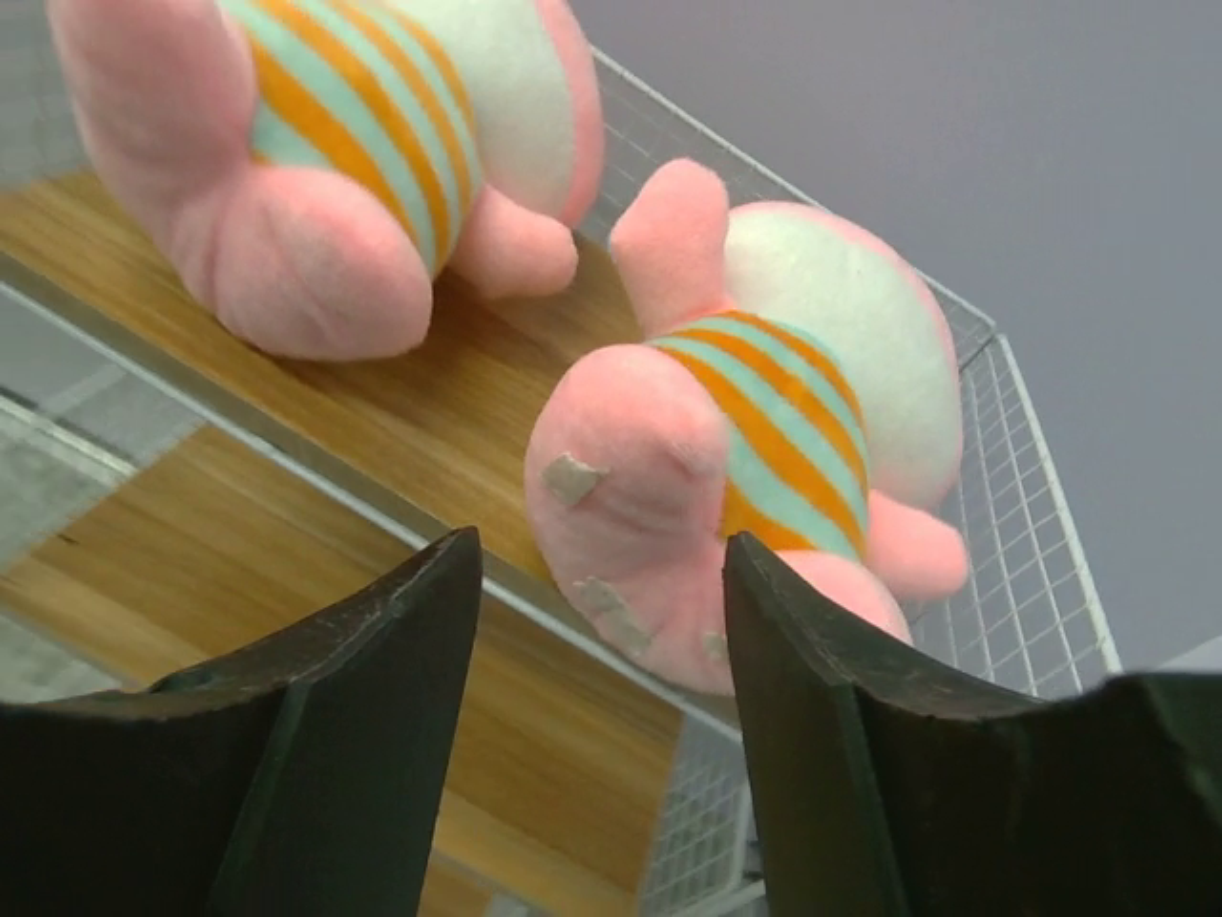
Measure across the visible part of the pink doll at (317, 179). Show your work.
Physical size ≈ 14.2 cm
Endpoints: (104, 179), (598, 179)
Apparent size = 598 − 104 = 494 px
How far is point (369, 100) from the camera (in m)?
0.176
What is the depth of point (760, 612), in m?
0.107
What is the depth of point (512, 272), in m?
0.228
